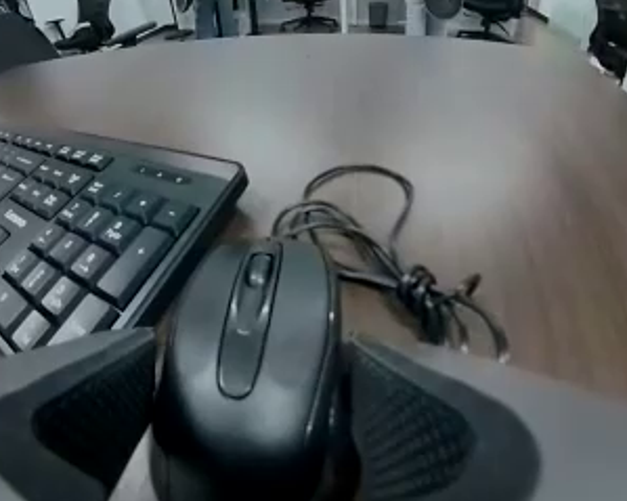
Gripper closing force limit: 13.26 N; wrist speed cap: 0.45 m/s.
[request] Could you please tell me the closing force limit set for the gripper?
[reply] The gripper's closing force limit is 13.26 N.
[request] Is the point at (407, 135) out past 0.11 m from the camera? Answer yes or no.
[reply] yes
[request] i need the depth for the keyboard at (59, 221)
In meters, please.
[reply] 0.143 m
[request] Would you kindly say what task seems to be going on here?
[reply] The gripper seems to be picking up or placing a computer mouse on the table.
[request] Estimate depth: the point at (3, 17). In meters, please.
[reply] 0.705 m
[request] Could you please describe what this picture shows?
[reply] A gripper's two dark fingers are on either side of a black computer mouse on a brown table, with a bundled cable and a dark keyboard nearby and office chairs in the background.
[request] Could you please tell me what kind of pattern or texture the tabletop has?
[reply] The tabletop has a brown wood-grain look.
